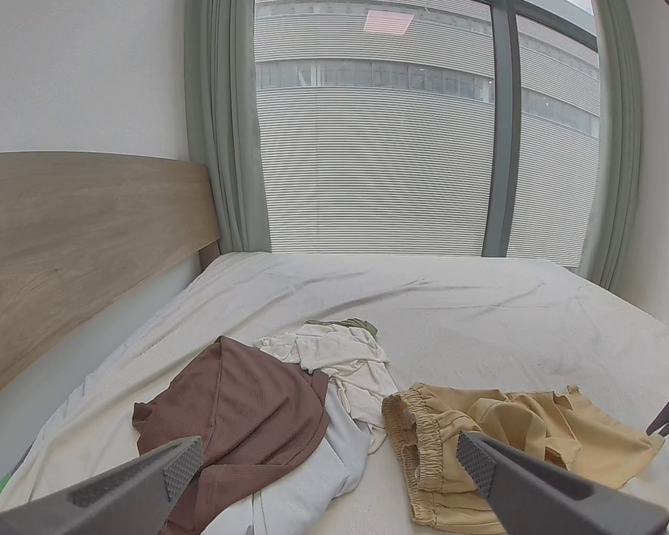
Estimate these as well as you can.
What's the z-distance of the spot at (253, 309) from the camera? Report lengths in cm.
approximately 76.1 cm

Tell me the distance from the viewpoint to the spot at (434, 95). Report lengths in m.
approximately 1.375 m

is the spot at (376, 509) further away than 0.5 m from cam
nope

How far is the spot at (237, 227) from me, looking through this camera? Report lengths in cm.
approximately 136.3 cm

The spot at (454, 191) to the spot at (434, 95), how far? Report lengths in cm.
approximately 55.7 cm

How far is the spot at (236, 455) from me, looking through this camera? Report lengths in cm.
approximately 27.9 cm

